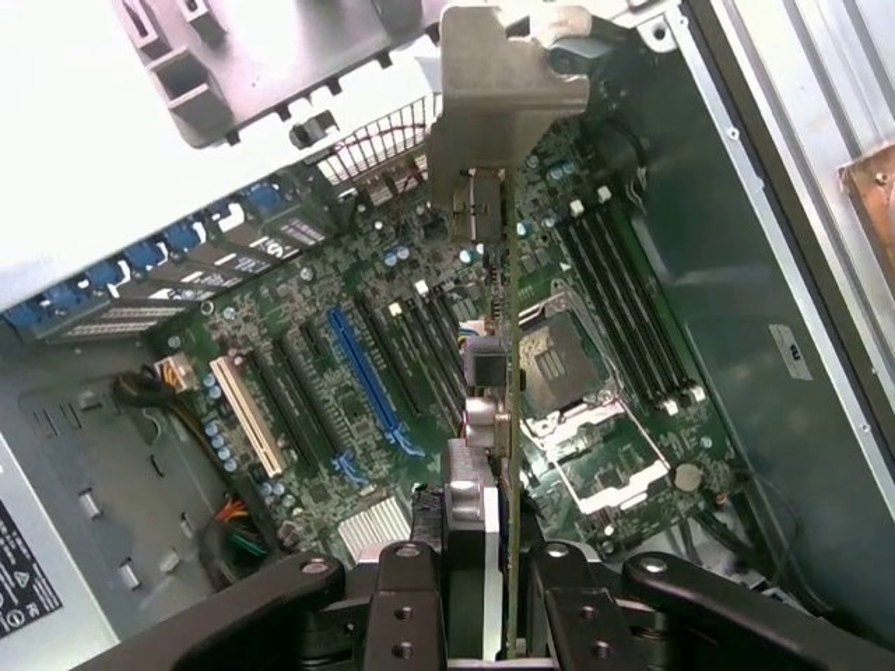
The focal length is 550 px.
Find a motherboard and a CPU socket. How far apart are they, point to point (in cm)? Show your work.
Motherboard: at (322, 378), depth ≈ 37.4 cm
CPU socket: at (575, 371), depth ≈ 37.6 cm
Difference in the image plane ≈ 17.2 cm
Depth difference = 37.6 − 37.4 = 0.2 cm
Total distance = √(difference in the image plane² + depth difference²) = √(17.2² + 0.2²) = 17.2 cm
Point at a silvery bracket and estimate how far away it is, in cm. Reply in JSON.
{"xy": [505, 99], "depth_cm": 9.8}
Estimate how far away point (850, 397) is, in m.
0.232
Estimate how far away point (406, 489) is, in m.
0.377
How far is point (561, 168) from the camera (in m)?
0.368
